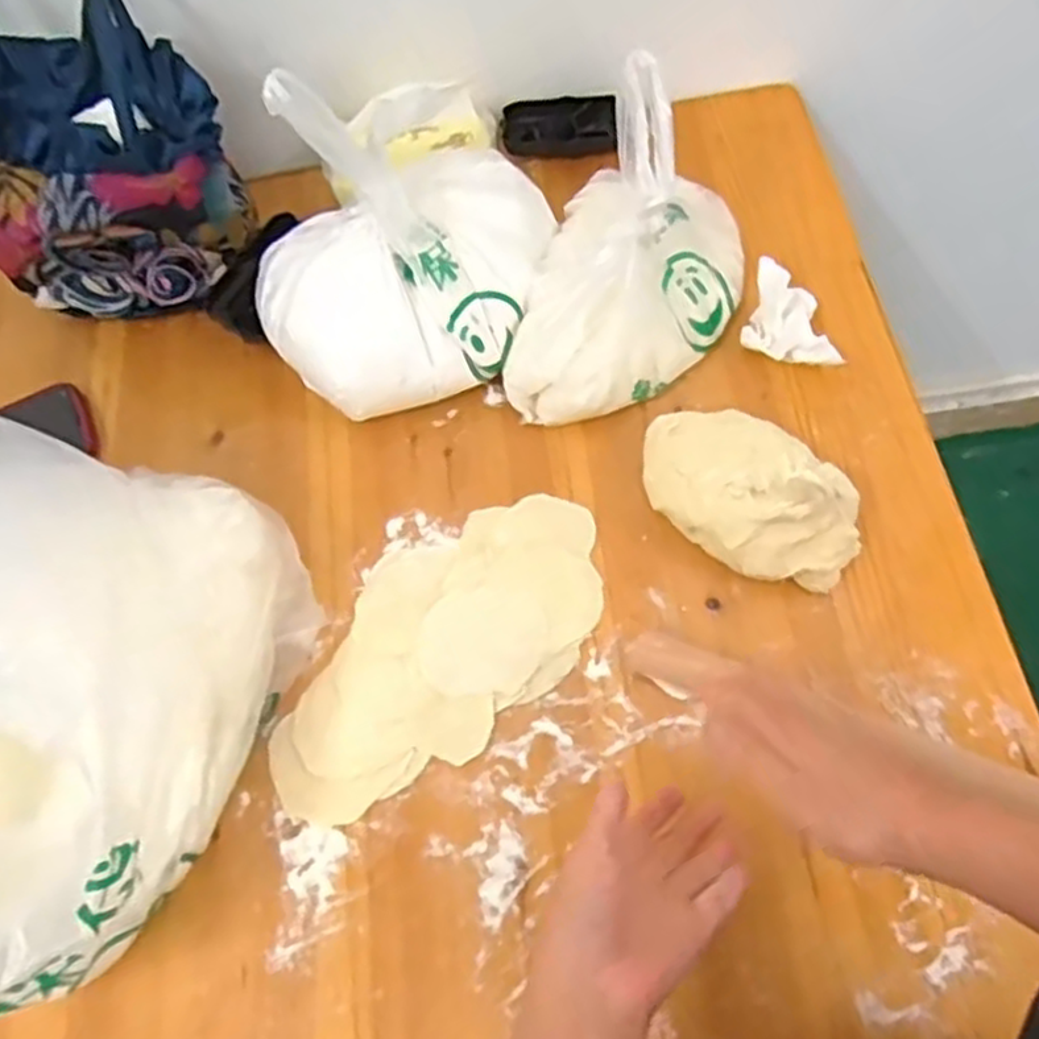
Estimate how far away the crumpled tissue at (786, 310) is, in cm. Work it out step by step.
Edge pixels: (774, 259), (774, 360)
Actual size: about 7.7 cm
Apparent size = 360 - 259 = 101 px
Focal length: about 890 px
Distance = focal length * actual size / apparent size = 890 * 7.7 / 101 = 67.9 cm
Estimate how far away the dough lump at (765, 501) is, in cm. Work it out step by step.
Edge pixels: (648, 426), (854, 558)
Actual size: about 16.6 cm
Apparent size = sqrt((854 - 648)^2 + (558 - 426)^2) = 245 px
Distance = focal length * actual size / apparent size = 890 * 16.6 / 245 = 60.3 cm
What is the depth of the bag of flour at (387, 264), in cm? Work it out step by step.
Edge pixels: (407, 85), (407, 409)
Actual size: about 22.8 cm
Apparent size = 409 - 85 = 324 px
Distance = focal length * actual size / apparent size = 890 * 22.8 / 324 = 62.6 cm
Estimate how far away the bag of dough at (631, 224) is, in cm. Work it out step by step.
Edge pixels: (653, 57), (509, 404)
Actual size: about 26.9 cm
Apparent size = sqrt((653 - 509)^2 + (404 - 57)^2) = 376 px
Distance = focal length * actual size / apparent size = 890 * 26.9 / 376 = 63.7 cm
